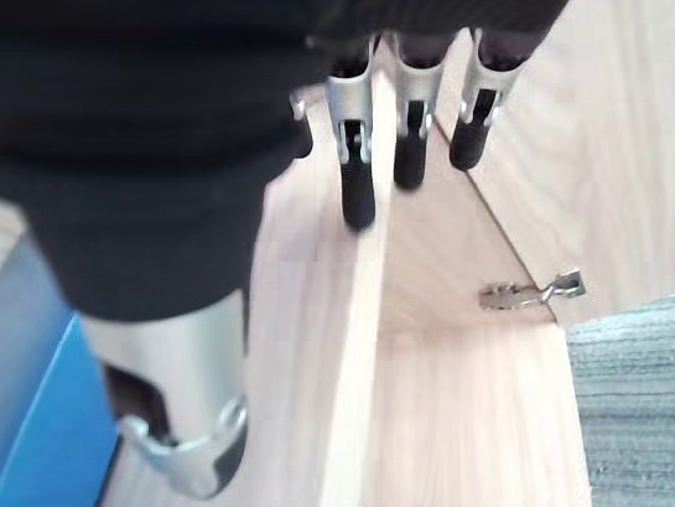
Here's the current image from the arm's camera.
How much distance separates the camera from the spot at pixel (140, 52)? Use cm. Approx. 4.5 cm.
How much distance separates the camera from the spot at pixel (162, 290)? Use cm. Approx. 6.1 cm.
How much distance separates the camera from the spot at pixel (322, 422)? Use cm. Approx. 10.8 cm.
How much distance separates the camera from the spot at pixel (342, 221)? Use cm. Approx. 14.8 cm.
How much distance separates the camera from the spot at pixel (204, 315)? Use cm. Approx. 6.6 cm.
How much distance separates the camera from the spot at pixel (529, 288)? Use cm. Approx. 43.7 cm.
